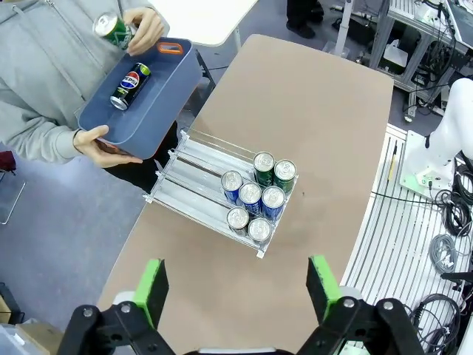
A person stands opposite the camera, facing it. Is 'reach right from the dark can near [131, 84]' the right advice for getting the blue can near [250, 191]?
no
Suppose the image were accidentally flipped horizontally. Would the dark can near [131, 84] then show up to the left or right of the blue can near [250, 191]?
right
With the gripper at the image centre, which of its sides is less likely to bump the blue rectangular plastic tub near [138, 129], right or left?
right
